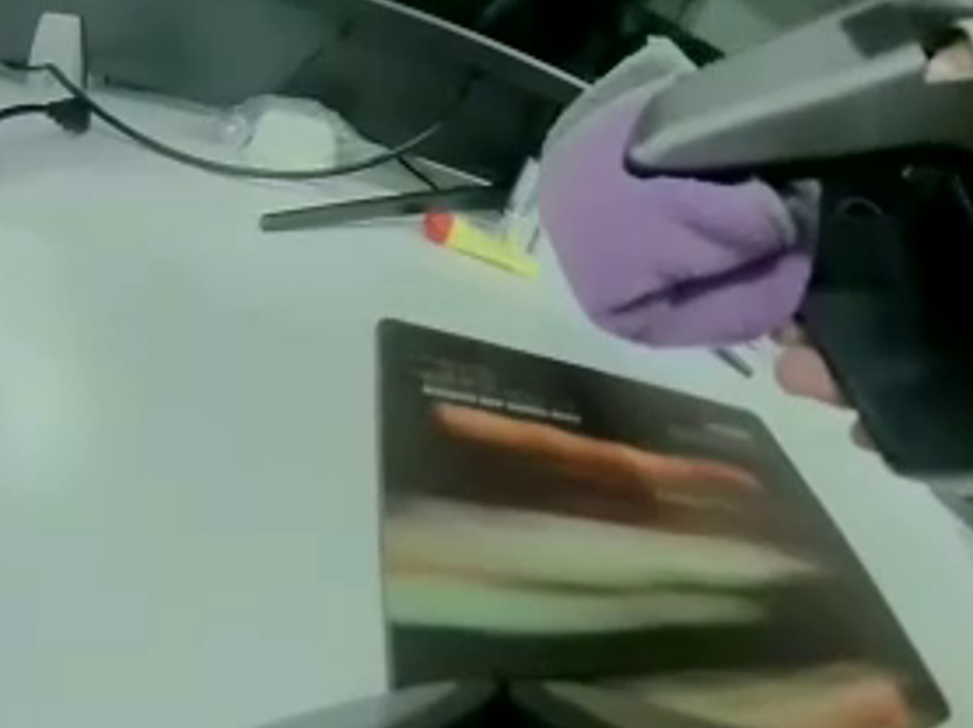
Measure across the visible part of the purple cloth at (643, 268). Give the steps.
True span ≈ 4.7 cm
Endpoints: (599, 325), (709, 184)
Span in pixels = √((709 − 599)² + (325 − 184)²) = 179 px
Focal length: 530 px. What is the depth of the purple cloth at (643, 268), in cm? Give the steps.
Depth = focal length × true span ÷ span in pixels = 530 × 4.7 ÷ 179 = 13.9 cm
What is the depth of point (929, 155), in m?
0.09
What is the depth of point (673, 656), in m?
0.15
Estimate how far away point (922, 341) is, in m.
0.12
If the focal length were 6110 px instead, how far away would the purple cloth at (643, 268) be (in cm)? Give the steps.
Depth = focal length × true span ÷ span in pixels = 6110 × 4.7 ÷ 179 = 160.4 cm
